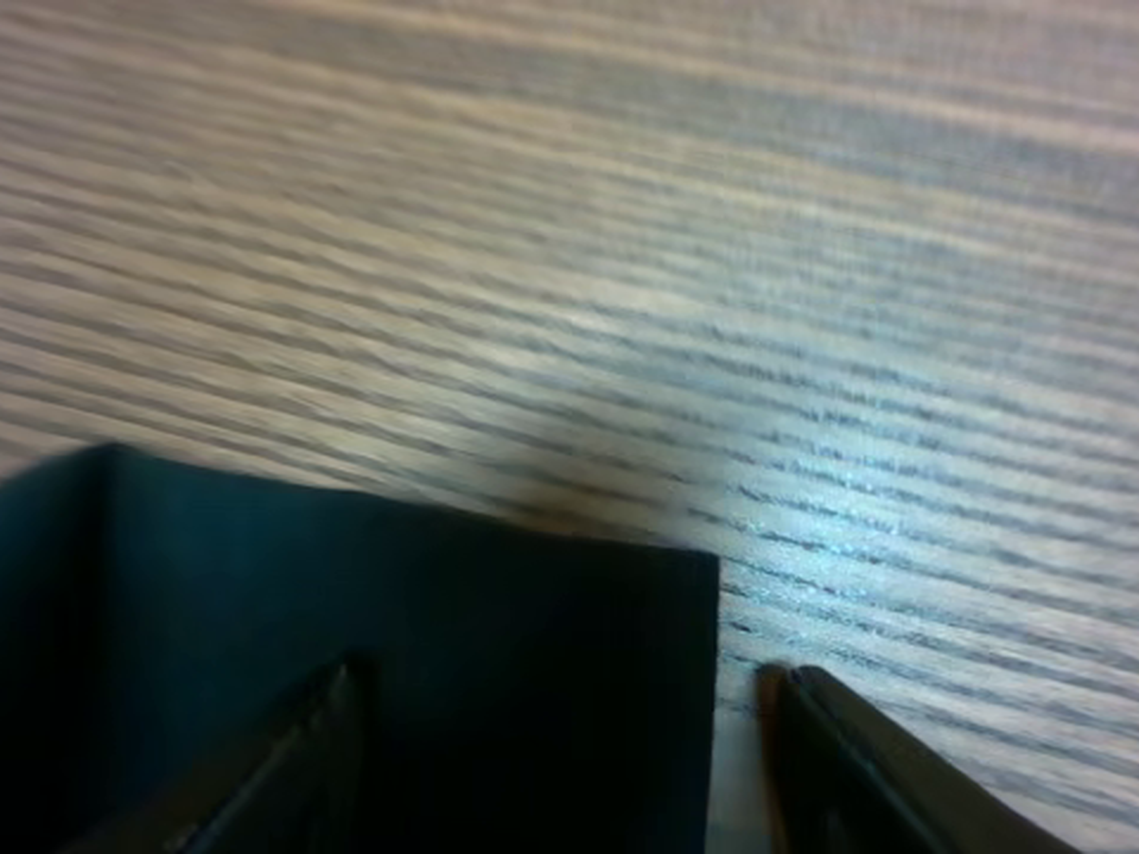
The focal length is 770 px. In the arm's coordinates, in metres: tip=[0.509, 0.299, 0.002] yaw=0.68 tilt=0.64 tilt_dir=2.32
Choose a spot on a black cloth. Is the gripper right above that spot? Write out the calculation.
Black cloth: at (58, 639)
Spot straight below the gripper: (567, 696)
Offset right in the picture ≈ -0.074 m
Offset up in the picture ≈ 0.006 m
Picture right, in the arm's axes = (cos(yaw), sin(yaw)) = (cos(0.68), sin(0.68)) = (0.778, 0.629)
Picture up, in the arm's axes = (-sin(yaw), cos(yaw)) = (-0.629, 0.778)
Move = offset right × picture right + offset up × picture up = -0.074 × (0.778, 0.629) + 0.006 × (-0.629, 0.778) = (-0.061, -0.042) m
New position = tip + move = (0.509, 0.299) + (-0.061, -0.042) = (0.448, 0.257) m
Length of the move = √((-0.061)² + (-0.042)²) = 0.074 m
Lined up (within 0.02 m)? 0.074 ≥ 0.02, so no
